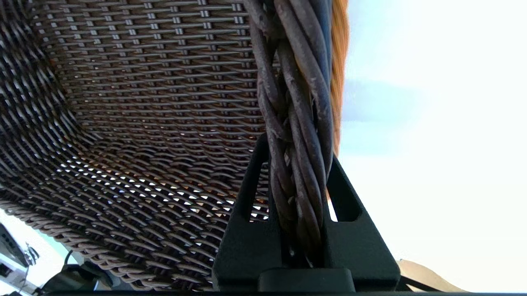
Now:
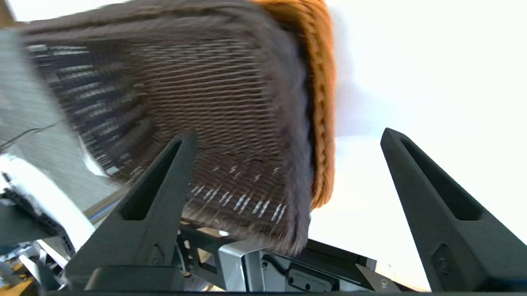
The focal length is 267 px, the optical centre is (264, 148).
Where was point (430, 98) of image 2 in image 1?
[418, 71]
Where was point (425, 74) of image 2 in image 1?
[415, 43]
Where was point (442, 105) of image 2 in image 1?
[431, 79]
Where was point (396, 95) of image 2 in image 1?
[381, 67]
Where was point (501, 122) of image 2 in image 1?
[491, 97]
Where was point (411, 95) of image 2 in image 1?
[398, 67]
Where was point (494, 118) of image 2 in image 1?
[485, 92]
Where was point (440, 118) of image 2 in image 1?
[428, 93]
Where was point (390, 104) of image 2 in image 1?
[375, 77]
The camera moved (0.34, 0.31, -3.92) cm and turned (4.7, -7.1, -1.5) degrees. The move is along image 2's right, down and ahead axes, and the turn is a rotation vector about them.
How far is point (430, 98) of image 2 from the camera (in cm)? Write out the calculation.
Same point in image 1: (418, 71)
Lens distortion: small
Without the rotation = (418, 71) rotated by (-4.7, 7.1, 1.5) degrees = (464, 94)
Parallax in x = 464 - 430 = 34 px
Pixels from centre = 464 - 264 = 200 px
Depth = (focal length · move right - pixels from centre · move ahead) / parallax = (267 · 0.34 - 200 · (-3.92)) / 34 = (90.78 - (-784)) / 34 = 874.78 / 34 = 25.7 cm
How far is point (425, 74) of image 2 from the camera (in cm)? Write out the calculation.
Same point in image 1: (415, 43)
Lens distortion: small
Without the rotation = (415, 43) rotated by (-4.7, 7.1, 1.5) degrees = (460, 65)
Parallax in x = 460 - 425 = 35 px
Pixels from centre = 460 - 264 = 196 px
Depth = (focal length · move right - pixels from centre · move ahead) / parallax = (267 · 0.34 - 196 · (-3.92)) / 35 = (90.78 - (-768.32)) / 35 = 859.1 / 35 = 24.5 cm
